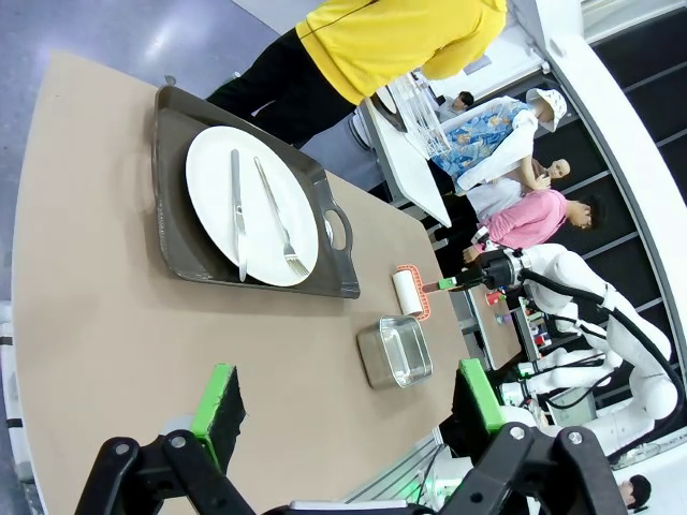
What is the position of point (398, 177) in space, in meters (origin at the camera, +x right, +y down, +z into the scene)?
(0.198, -0.305, 1.352)

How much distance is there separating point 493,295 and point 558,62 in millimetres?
3743

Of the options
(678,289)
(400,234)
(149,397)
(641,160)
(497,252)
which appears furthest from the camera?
(641,160)

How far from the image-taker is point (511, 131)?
204.1 cm

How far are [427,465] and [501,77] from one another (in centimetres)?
520.1

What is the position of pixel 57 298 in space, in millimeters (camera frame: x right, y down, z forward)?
(-249, 31, 275)

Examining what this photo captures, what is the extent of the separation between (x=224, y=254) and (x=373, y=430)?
0.367 metres

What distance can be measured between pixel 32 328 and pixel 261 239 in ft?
1.079

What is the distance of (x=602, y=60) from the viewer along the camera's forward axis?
371.0cm

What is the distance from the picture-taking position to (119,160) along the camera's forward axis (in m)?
0.385

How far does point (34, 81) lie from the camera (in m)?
1.018

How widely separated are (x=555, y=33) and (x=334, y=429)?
17.160 feet

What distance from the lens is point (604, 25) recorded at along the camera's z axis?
3.581 metres

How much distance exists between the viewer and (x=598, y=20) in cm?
362.3

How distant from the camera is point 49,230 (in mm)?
287

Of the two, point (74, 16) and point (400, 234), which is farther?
point (74, 16)

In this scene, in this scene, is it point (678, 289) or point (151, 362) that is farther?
point (678, 289)

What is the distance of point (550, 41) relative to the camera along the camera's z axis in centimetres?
392.6

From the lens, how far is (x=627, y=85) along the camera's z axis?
3532 millimetres

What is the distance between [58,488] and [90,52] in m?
1.794

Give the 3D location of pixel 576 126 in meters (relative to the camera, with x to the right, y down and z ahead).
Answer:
(2.954, -1.738, 4.096)

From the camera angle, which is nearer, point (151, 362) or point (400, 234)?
point (151, 362)

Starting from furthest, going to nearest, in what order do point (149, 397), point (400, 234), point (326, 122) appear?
point (326, 122), point (400, 234), point (149, 397)
